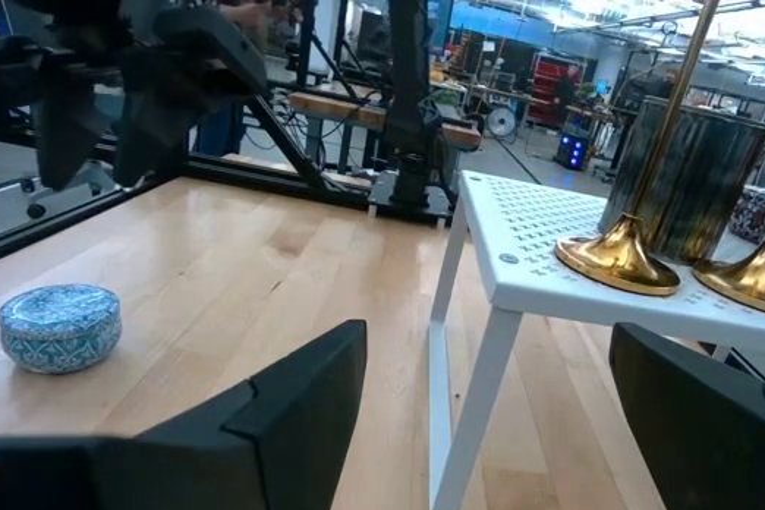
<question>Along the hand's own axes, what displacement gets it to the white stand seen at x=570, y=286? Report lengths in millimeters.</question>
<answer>Right: 44 mm, then down: 31 mm, then forward: 103 mm</answer>
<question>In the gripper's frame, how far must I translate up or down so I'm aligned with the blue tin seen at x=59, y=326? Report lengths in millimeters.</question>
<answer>Down: 83 mm</answer>
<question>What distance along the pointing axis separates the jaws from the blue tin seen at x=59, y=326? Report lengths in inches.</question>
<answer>About 6.3 in</answer>
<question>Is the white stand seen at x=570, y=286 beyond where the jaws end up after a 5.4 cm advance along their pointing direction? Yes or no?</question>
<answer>Yes</answer>
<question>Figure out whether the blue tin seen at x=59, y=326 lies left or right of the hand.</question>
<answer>Left</answer>
